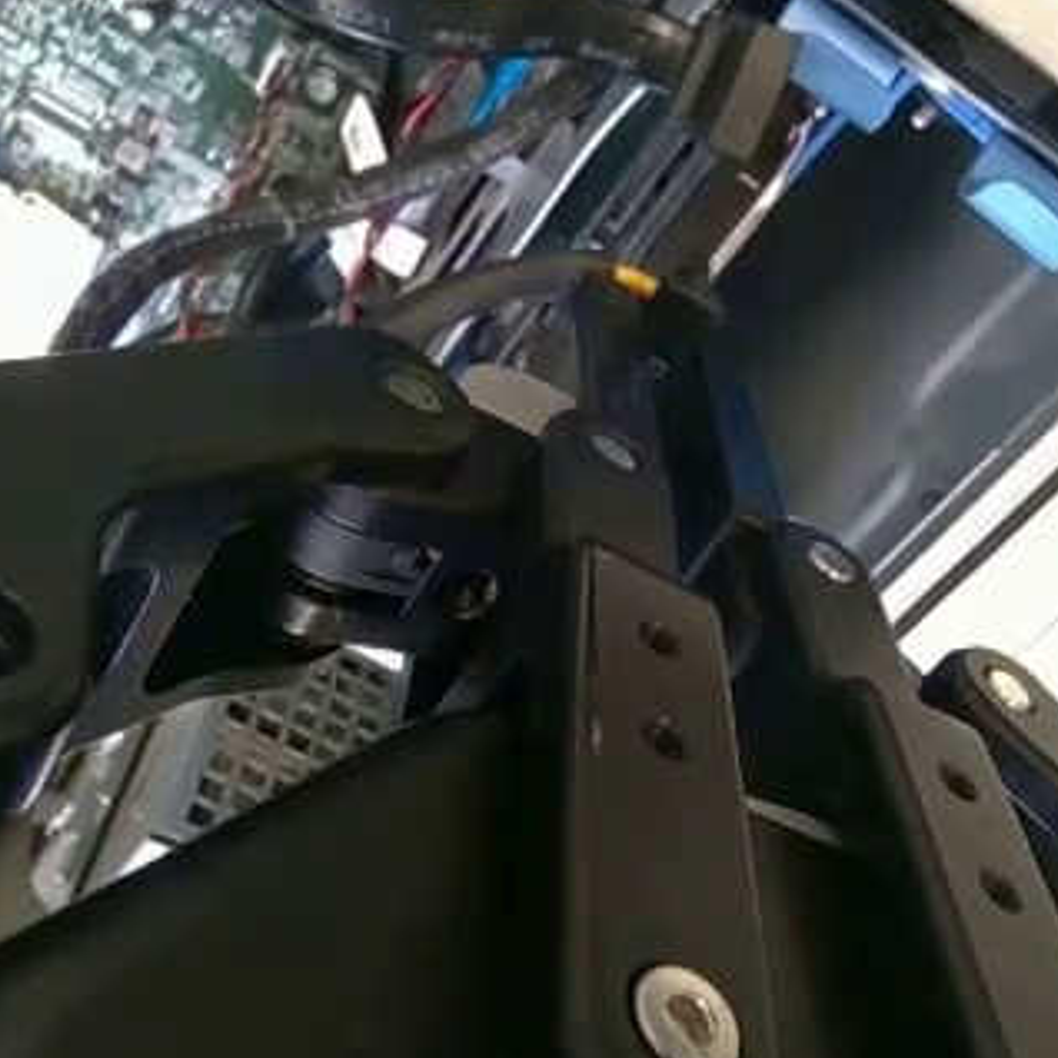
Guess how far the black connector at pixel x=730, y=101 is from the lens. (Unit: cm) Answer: 13.6 centimeters
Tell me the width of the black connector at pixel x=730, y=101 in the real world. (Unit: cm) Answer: 1.0 centimeters
